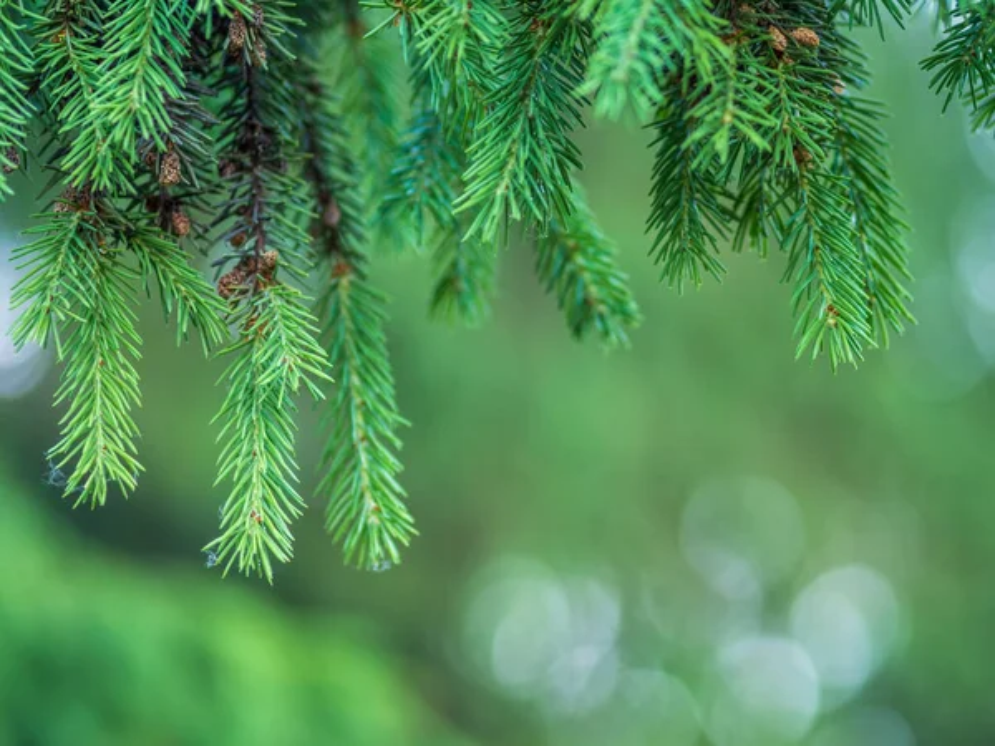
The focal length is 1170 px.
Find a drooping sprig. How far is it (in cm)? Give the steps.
Location: (352, 357)
Edge pixels: (312, 63), (377, 566)
Size in pixels = √((377 - 312)² + (566 - 63)²) = 507 px
Physical size ≈ 18.0 cm
Depth = focal length × physical size / size in pixels = 1170 × 18.0 / 507 = 41.5 cm
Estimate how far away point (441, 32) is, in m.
0.330
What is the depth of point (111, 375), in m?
0.339
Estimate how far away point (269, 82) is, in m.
0.389
